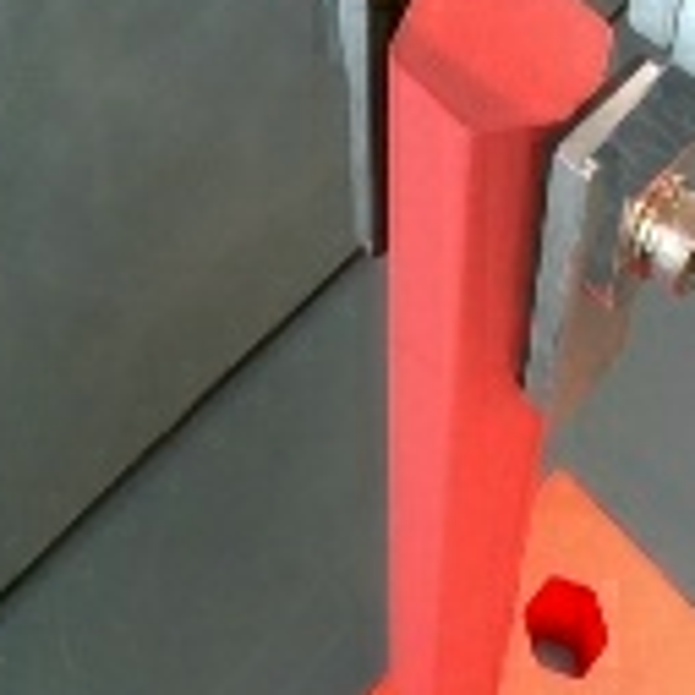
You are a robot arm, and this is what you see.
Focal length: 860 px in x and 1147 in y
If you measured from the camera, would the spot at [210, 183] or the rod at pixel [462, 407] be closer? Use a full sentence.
Of the rod at pixel [462, 407] and the spot at [210, 183], the one nearer the lens is the rod at pixel [462, 407].
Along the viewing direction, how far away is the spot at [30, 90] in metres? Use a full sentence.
The spot at [30, 90] is at a depth of 0.411 m.
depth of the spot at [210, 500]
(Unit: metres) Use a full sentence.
As far as I can tell, the spot at [210, 500] is 0.436 m from the camera.
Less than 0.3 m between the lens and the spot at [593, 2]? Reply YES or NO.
NO
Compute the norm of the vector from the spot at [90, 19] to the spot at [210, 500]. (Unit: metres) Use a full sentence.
Between the spot at [90, 19] and the spot at [210, 500], the distance is 0.180 m.
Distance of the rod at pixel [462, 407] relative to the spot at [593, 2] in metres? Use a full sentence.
Taking depth into account, the spot at [593, 2] and the rod at pixel [462, 407] are 0.494 m apart.
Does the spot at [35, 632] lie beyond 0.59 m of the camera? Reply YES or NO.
NO
